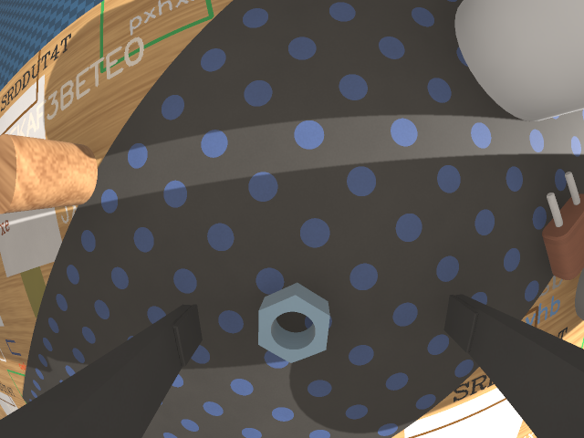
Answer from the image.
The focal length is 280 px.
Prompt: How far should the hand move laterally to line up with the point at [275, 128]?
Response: 2 cm left to line up with the point at [275, 128].

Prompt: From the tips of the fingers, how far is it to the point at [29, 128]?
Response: I'd put it at 20 cm.

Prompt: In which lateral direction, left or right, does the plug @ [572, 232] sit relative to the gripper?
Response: Right for the plug @ [572, 232].

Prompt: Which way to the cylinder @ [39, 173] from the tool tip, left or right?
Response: It's left for the cylinder @ [39, 173].

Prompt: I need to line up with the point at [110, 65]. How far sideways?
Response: Probably 11 cm left.

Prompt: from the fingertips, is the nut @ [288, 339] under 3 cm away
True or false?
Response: True.

